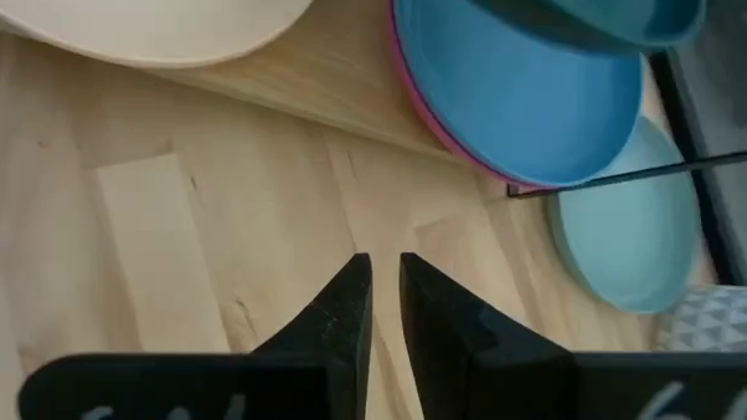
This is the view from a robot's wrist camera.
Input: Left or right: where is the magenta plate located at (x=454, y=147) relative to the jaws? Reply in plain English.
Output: Should be right.
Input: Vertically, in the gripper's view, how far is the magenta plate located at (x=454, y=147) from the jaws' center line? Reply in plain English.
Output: About 0.5 cm up.
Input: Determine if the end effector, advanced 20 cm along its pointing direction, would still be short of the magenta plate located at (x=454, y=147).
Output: No
